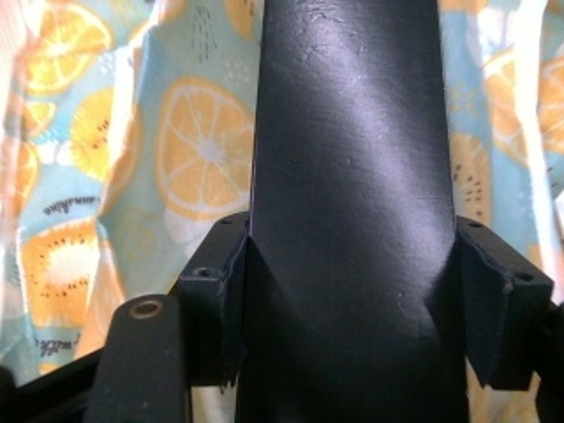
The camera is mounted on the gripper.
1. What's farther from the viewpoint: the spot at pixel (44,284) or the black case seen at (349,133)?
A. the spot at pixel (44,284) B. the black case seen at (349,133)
A.
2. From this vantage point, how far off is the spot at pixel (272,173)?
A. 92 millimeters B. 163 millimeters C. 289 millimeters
A.
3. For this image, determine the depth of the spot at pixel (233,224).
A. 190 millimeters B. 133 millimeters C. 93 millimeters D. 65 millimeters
C.
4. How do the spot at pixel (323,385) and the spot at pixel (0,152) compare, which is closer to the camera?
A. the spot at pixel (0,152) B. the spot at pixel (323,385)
B.
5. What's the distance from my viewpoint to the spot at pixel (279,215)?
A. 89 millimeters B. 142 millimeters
A.
